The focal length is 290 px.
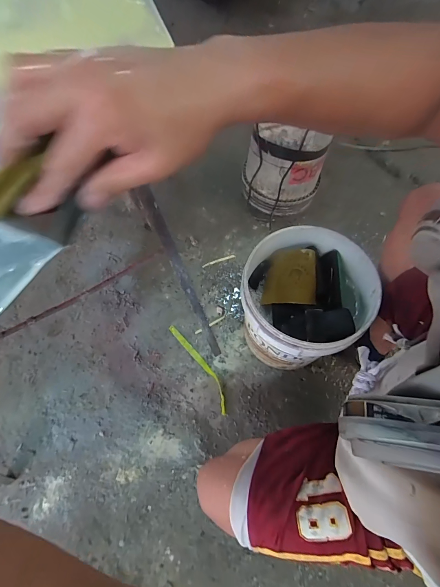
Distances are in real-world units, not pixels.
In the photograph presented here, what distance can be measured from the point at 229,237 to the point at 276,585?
989 mm

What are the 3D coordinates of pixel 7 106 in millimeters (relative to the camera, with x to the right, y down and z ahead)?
(-125, -110, 173)

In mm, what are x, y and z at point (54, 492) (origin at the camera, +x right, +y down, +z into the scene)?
(-433, 520, 767)

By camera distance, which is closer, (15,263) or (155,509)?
(15,263)

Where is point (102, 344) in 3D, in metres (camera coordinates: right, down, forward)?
(-0.377, 0.162, 0.937)

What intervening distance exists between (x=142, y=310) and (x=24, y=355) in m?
0.39

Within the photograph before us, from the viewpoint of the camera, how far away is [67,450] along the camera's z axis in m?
0.81

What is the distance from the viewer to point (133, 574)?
27.76 inches

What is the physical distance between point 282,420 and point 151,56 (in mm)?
852

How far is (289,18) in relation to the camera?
1832 millimetres

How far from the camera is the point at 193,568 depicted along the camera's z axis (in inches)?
27.18

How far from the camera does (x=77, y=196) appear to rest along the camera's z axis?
0.21 metres

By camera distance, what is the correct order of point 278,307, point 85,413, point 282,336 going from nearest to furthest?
point 282,336
point 278,307
point 85,413

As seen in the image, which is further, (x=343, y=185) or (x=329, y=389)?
(x=343, y=185)

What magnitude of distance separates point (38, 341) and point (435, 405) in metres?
1.04

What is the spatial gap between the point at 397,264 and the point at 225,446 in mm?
633

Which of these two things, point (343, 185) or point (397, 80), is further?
point (343, 185)

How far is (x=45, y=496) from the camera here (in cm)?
76.5

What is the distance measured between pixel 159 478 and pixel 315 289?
63.9 cm

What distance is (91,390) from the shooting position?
2.874ft

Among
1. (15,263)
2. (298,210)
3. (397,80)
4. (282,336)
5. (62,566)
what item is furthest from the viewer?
(298,210)

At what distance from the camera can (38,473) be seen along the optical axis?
78.7 cm

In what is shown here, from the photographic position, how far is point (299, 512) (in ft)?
1.57
